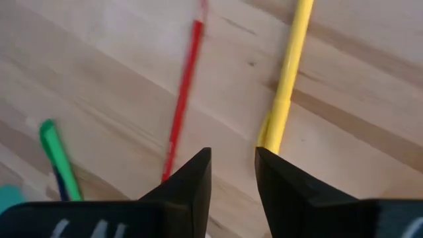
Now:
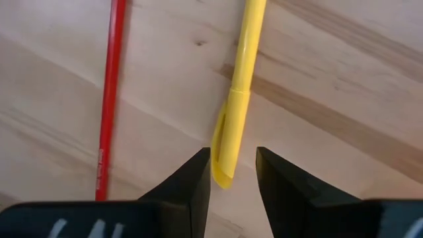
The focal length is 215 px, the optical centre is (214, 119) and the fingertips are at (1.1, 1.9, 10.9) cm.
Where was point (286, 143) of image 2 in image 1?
[319, 144]
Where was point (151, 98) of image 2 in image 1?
[212, 105]
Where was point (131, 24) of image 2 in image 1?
[202, 50]
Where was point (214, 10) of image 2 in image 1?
[264, 40]
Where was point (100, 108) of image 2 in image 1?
[173, 111]
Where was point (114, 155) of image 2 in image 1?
[179, 147]
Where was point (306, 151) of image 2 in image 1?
[335, 151]
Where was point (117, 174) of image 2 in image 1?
[179, 163]
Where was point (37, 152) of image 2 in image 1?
[120, 141]
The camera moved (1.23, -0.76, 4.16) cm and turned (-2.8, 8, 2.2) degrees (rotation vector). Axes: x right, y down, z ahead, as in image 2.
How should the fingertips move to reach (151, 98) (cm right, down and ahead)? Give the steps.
Match in image 1: (212, 105)
Lens distortion: small
With the camera's turn undone = (212, 105) rotated by (2.8, -8, -2.2) degrees = (181, 95)
Disparity in x = 181 - 151 = 30 px
Pixels from centre = 181 - 214 = -33 px
Depth = (focal length * move right - pixels from centre * move ahead) / disparity = (215 * 1.23 - (-33) * 4.16) / 30 = (264.45 - (-137.28)) / 30 = 401.73 / 30 = 13.4 cm
Right of the camera = (x - centre x) * depth / focal length = (151 - 214) * 13.4 / 215 = -3.9 cm
Down from the camera = (y - centre y) * depth / focal length = (98 - 119) * 13.4 / 215 = -1.3 cm
Offset = (right, down, depth) - fingertips = (-3.9, -1.3, 13.4) - (1.1, 1.9, 10.9) = (-5.0, -3.2, 2.5) cm
Is that point where the fingertips would close? no
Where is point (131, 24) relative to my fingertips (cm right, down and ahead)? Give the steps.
Match in image 1: (202, 50)
Lens distortion: small
With the camera's turn undone = (202, 50) rotated by (2.8, -8, -2.2) degrees = (168, 38)
Disparity in x = 168 - 131 = 37 px
Pixels from centre = 168 - 214 = -46 px
Depth = (focal length * move right - pixels from centre * move ahead) / disparity = (215 * 1.23 - (-46) * 4.16) / 37 = (264.45 - (-191.36)) / 37 = 455.81 / 37 = 12.3 cm
Right of the camera = (x - centre x) * depth / focal length = (131 - 214) * 12.3 / 215 = -4.7 cm
Down from the camera = (y - centre y) * depth / focal length = (24 - 119) * 12.3 / 215 = -5.4 cm
Offset = (right, down, depth) - fingertips = (-4.7, -5.4, 12.3) - (1.1, 1.9, 10.9) = (-5.8, -7.3, 1.4) cm
Is that point where the fingertips would close? no
